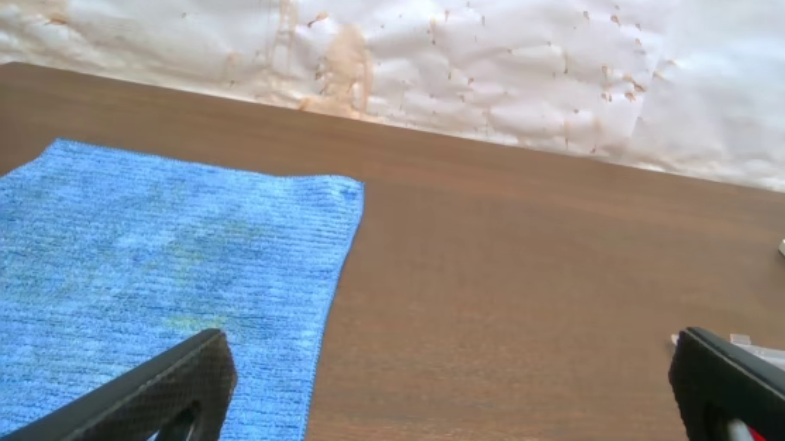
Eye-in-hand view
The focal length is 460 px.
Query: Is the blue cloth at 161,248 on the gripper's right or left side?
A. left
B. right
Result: A
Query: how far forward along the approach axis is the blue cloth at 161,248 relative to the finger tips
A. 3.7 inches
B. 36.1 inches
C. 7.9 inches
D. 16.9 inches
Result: C
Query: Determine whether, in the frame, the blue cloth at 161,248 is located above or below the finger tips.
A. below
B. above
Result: B
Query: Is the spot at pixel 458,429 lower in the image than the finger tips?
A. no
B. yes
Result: B
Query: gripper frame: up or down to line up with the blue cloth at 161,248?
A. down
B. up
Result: A
